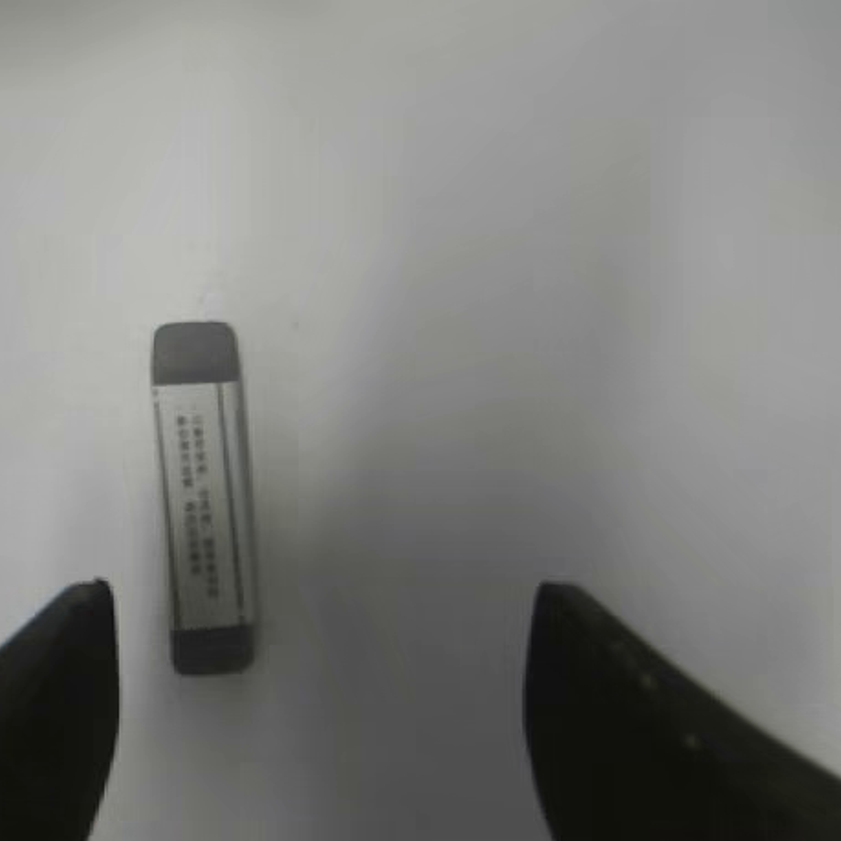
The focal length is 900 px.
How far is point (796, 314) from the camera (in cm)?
17.7
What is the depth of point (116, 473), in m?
0.18
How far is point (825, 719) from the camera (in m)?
0.18
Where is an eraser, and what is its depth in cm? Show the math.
Location: (204, 499)
Edge pixels: (193, 323), (219, 674)
Apparent size = √((219 - 193)² + (674 - 323)²) = 352 px
True size ≈ 6.8 cm
Depth = focal length · true size / apparent size = 900 · 6.8 / 352 = 17.4 cm
